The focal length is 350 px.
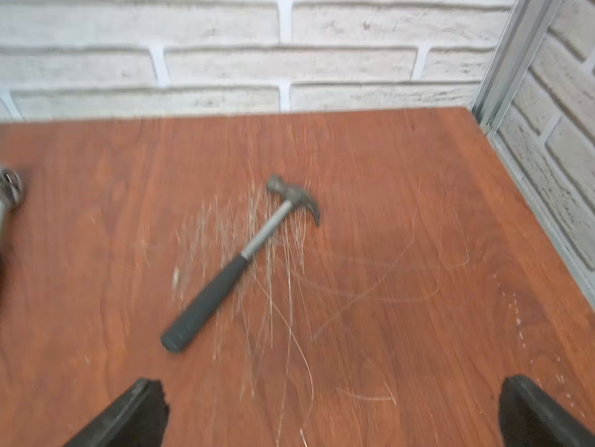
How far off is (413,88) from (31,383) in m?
0.448

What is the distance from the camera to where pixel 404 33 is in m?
0.382

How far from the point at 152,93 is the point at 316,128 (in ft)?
0.601

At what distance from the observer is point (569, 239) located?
0.361 metres

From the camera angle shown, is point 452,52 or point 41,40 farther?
point 452,52

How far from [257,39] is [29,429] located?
346 millimetres

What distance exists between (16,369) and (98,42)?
0.272 m

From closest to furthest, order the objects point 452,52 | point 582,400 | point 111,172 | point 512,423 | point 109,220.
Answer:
point 512,423, point 582,400, point 109,220, point 111,172, point 452,52

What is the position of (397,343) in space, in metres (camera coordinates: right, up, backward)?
(0.076, -0.083, -0.263)

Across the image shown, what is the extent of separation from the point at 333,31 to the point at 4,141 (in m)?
0.362

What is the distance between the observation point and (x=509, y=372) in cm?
24.8

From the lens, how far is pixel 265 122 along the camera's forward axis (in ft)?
1.386

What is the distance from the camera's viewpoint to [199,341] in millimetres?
270

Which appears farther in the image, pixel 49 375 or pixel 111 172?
pixel 111 172

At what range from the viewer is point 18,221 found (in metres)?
0.337

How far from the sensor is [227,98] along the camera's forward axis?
41.5cm

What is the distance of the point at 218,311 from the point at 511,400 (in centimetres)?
22.5

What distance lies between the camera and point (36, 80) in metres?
0.378

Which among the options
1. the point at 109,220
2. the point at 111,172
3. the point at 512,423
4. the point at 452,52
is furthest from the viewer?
the point at 452,52

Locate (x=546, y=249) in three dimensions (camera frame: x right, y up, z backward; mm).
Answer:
(234, -22, -308)

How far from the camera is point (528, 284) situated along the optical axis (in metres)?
0.287

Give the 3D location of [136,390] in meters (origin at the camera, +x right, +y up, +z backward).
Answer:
(-0.038, -0.037, -0.092)

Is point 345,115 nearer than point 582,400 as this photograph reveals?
No
